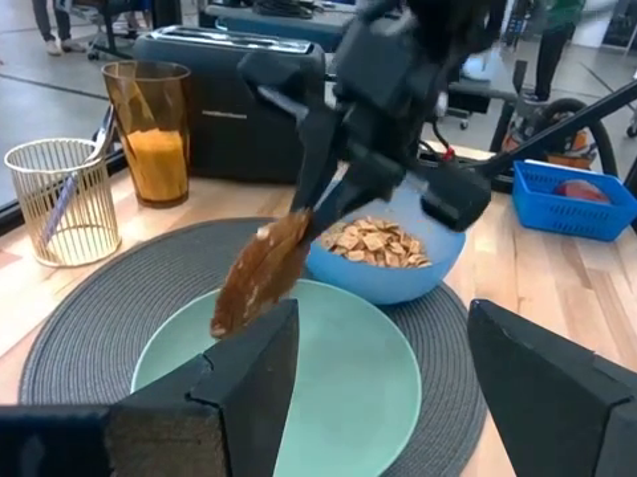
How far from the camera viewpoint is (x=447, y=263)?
387 millimetres

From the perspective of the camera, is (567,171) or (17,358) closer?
(17,358)

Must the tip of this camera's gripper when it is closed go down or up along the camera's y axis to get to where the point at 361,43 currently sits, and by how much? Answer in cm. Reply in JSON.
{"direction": "up", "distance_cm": 12.6}

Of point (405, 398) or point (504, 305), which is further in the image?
point (504, 305)

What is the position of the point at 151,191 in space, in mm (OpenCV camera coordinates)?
(-201, -57, 536)

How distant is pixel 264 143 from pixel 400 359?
36.5 centimetres

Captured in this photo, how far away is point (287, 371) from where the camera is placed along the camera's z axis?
0.305 ft

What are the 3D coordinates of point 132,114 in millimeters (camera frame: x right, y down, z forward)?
(-205, -137, 489)

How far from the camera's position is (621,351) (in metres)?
0.383

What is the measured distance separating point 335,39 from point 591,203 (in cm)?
80.6

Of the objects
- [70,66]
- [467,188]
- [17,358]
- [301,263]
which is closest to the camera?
[467,188]

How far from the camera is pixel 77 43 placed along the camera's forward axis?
4642 mm

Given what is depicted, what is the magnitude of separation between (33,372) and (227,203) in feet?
0.969

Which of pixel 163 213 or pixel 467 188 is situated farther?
pixel 163 213

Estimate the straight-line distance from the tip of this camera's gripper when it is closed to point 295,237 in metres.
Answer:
0.175

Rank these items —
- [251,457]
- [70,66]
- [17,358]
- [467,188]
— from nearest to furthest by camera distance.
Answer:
1. [251,457]
2. [467,188]
3. [17,358]
4. [70,66]

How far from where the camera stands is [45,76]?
4005 millimetres

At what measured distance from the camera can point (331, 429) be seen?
0.961 feet

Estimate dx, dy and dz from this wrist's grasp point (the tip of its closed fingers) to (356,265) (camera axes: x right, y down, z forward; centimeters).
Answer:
(1.6, 0.3, 26.2)

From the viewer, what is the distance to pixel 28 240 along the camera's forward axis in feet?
1.535

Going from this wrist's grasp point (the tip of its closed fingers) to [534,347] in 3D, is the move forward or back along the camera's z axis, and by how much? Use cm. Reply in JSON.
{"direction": "back", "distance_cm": 3.4}

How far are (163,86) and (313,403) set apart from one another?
1.233 feet

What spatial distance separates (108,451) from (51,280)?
1.463 ft

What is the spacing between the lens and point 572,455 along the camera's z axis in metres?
0.063

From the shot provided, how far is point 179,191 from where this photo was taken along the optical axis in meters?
0.552

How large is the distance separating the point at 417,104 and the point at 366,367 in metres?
0.204

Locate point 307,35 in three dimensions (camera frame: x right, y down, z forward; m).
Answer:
(-0.027, -0.523, 1.109)
